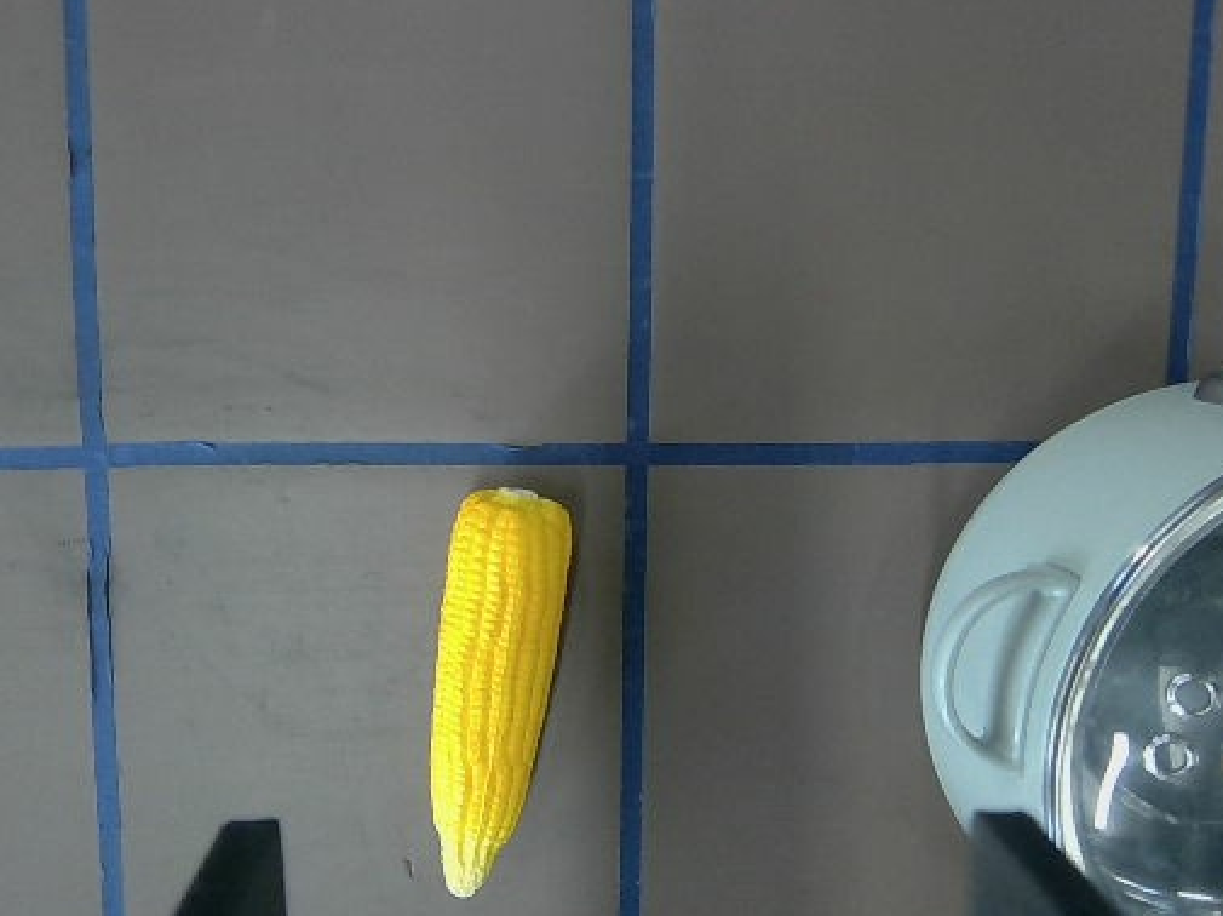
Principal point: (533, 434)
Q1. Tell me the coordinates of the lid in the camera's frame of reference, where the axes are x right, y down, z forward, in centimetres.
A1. 25.7, 11.6, 44.6

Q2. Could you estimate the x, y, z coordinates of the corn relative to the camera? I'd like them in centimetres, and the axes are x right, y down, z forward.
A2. -1.0, 4.8, 46.0

